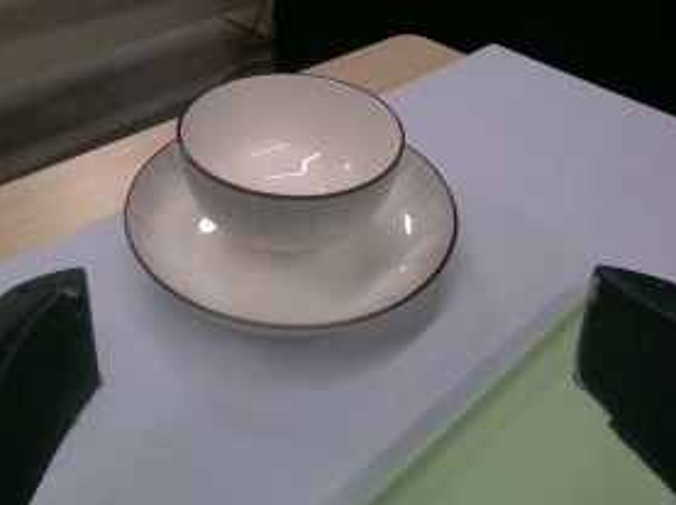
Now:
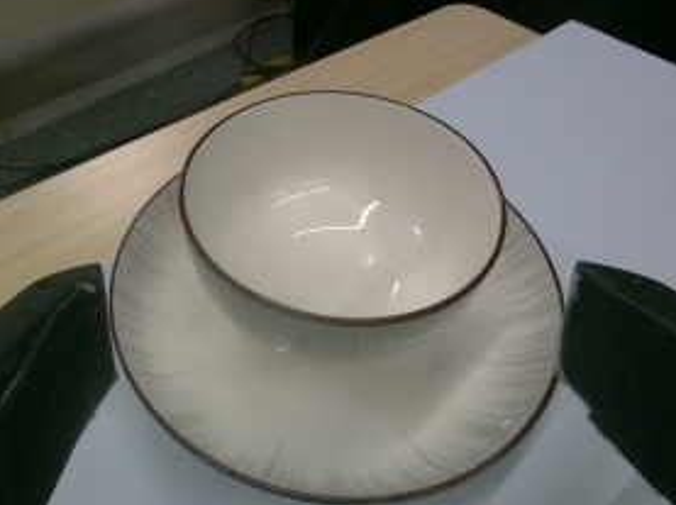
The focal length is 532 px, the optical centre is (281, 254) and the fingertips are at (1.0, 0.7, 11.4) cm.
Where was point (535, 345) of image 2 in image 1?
[437, 244]
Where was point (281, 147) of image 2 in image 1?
[251, 115]
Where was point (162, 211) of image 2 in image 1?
[161, 164]
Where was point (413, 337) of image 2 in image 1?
[345, 225]
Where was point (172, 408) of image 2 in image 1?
[174, 284]
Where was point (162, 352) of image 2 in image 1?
[165, 256]
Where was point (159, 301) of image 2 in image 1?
[162, 227]
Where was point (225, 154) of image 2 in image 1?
[211, 119]
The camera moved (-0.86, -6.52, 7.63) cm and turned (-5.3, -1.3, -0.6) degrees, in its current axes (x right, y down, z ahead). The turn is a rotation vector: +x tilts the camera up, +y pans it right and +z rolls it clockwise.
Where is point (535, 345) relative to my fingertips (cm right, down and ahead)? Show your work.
In image 1: (437, 244)
Lens distortion: small
Corrected for the turn = (437, 244) rotated by (5.3, 1.3, 0.6) degrees = (452, 196)
Shift in y = 196 − 345 = -149 px
Pixels from centre = 196 − 254 = -58 px
Depth = (focal length × move down − pixels from centre × move ahead) / shift = (532 × (-6.52) − (-58) × 7.63) / (-149) = (-3468.64 − (-442.54)) / (-149) = -3026.1 / (-149) = 20.3 cm
Right of the camera = (x − centre x) × depth / focal length = (535 − 281) × 20.3 / 532 = 9.7 cm
Down from the camera = (y − centre y) × depth / focal length = (345 − 254) × 20.3 / 532 = 3.5 cm
From the fingertips = (right, down, depth) − fingertips = (9.7, 3.5, 20.3) − (1.0, 0.7, 11.4) = (8.7, 2.8, 8.9) cm
Would closing now pinch that exact spot? no
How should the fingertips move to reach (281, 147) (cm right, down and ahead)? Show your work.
In image 1: (251, 115)
Lens distortion: small
Corrected for the turn = (251, 115) rotated by (5.3, 1.3, 0.6) degrees = (264, 61)
Shift in y = 61 − 147 = -86 px
Pixels from centre = 61 − 254 = -193 px
Depth = (focal length × move down − pixels from centre × move ahead) / shift = (532 × (-6.52) − (-193) × 7.63) / (-86) = (-3468.64 − (-1472.59)) / (-86) = -1996.05 / (-86) = 23.2 cm
Right of the camera = (x − centre x) × depth / focal length = (281 − 281) × 23.2 / 532 = 0.0 cm
Down from the camera = (y − centre y) × depth / focal length = (147 − 254) × 23.2 / 532 = -4.7 cm
From the fingertips = (right, down, depth) − fingertips = (0.0, -4.7, 23.2) − (1.0, 0.7, 11.4) = (-1.0, -5.4, 11.8) cm
Would closing now pinch that exact spot? no
